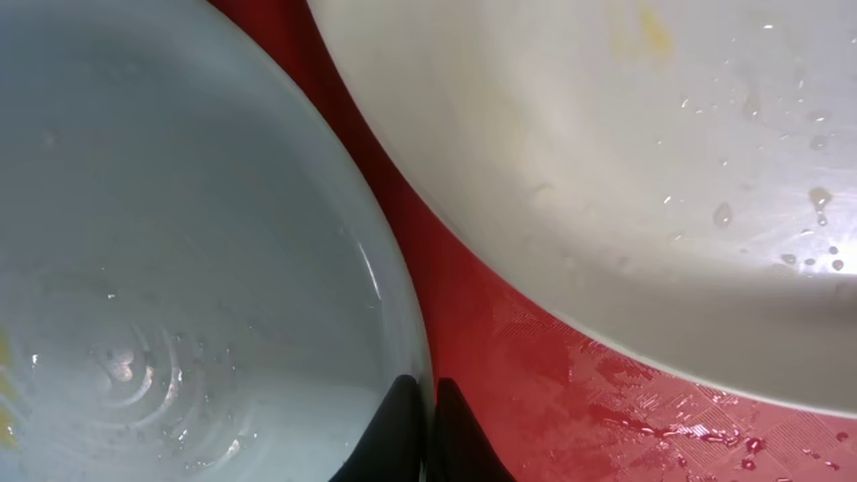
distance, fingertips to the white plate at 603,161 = 6.2 cm.
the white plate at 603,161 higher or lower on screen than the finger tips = Higher.
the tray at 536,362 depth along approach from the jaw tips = 0.8 cm.
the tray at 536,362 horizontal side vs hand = Right.
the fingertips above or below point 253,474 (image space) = Above.
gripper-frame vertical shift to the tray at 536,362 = 0.4 cm up.
